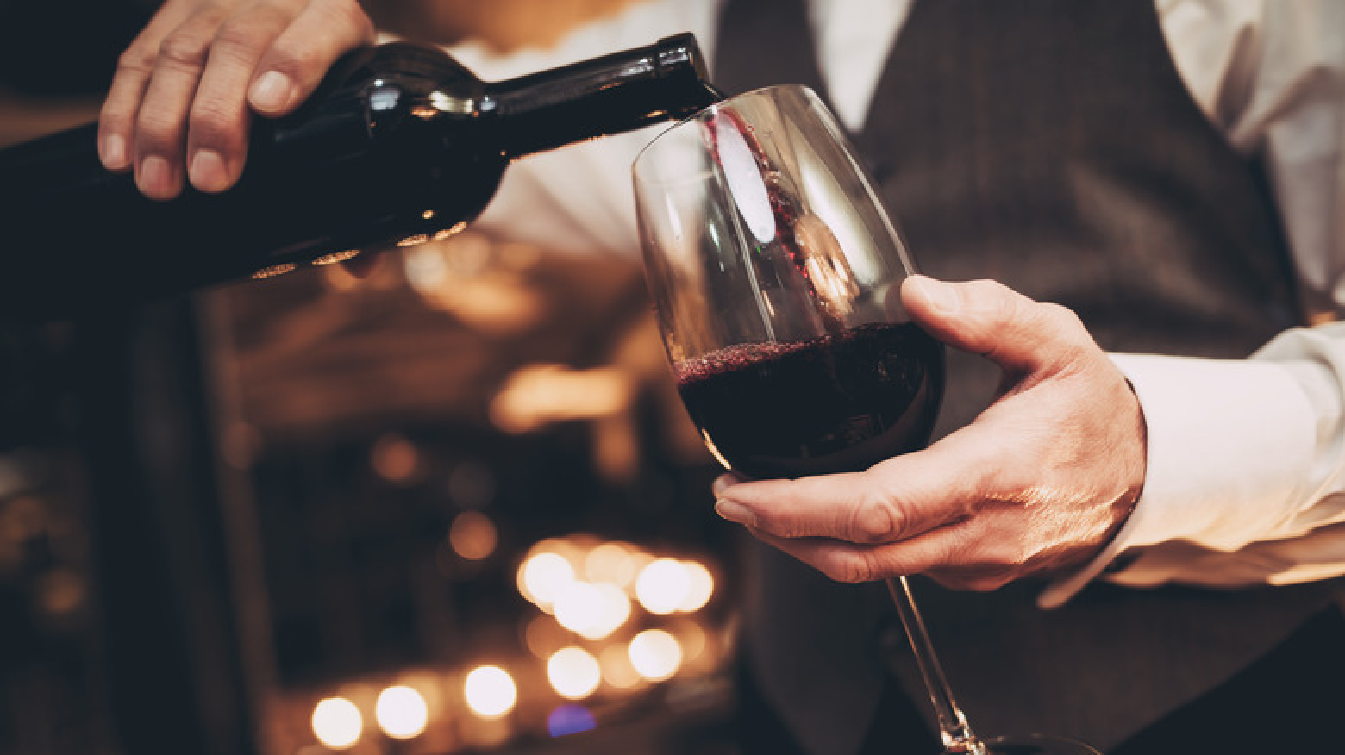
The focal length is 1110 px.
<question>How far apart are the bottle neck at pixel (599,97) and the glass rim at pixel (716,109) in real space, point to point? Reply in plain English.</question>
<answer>The distance is about 6.7 centimeters.</answer>
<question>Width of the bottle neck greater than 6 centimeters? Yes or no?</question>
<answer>No</answer>
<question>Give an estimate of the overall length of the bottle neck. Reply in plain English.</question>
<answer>8.0 centimeters, roughly.</answer>
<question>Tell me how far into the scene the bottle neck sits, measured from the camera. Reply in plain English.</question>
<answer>About 40.4 centimeters.</answer>
